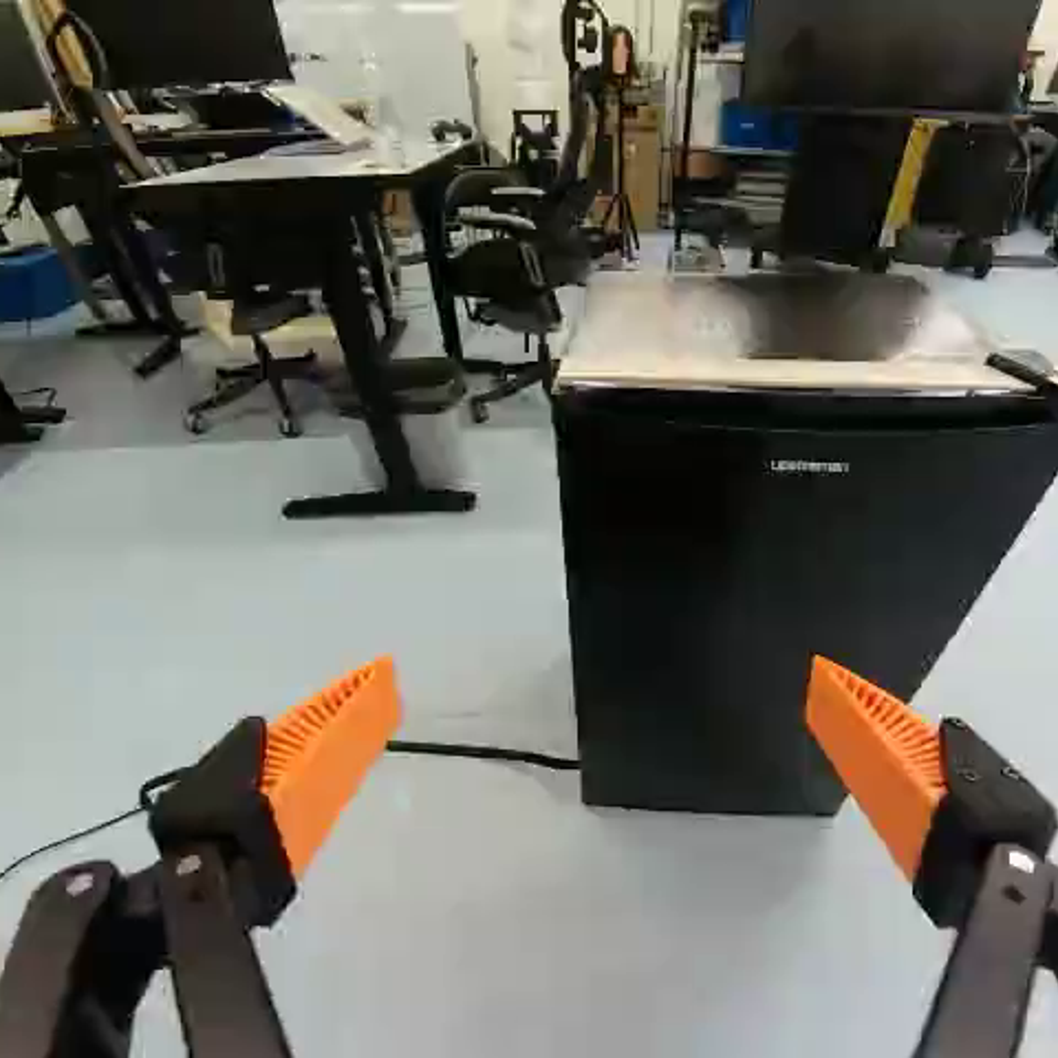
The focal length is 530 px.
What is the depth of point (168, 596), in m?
1.275
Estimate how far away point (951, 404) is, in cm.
46.0
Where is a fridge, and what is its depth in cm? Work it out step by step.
Location: (763, 596)
Endpoints: (563, 537), (1015, 537)
Size in pixels = 1015 - 563 = 452 px
Real size ≈ 45.2 cm
Depth = focal length × real size / size in pixels = 530 × 45.2 / 452 = 53.0 cm
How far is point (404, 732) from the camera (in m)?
1.029
